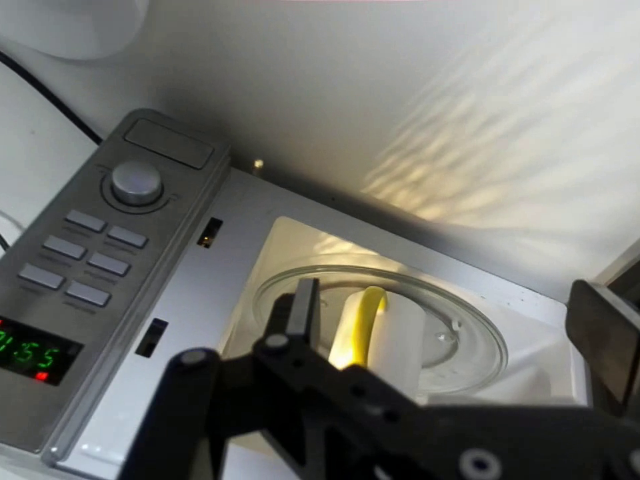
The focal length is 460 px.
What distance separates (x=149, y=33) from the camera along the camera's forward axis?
0.326m

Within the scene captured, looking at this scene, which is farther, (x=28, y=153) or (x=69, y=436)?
(x=28, y=153)

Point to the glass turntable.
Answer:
(495, 340)

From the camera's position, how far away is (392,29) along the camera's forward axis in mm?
273

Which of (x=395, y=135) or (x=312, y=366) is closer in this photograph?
(x=312, y=366)

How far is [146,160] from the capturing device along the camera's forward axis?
33.6 cm

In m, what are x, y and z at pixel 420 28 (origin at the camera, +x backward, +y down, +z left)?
(-0.268, -0.126, -0.060)

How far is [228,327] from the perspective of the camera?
12.77 inches

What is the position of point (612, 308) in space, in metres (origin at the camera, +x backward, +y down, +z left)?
(-0.129, 0.020, -0.086)

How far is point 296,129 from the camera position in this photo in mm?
356

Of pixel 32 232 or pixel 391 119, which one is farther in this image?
pixel 391 119

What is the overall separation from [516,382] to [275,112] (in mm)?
349

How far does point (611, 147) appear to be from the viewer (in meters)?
0.291

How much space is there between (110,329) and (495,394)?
0.394 meters

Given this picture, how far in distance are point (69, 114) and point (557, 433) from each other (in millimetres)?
445

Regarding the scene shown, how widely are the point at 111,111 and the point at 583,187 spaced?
382 millimetres

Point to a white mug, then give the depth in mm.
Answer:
[398,327], 384 mm

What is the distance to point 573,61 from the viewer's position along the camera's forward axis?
256 millimetres

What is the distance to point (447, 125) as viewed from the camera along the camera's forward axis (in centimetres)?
31.4
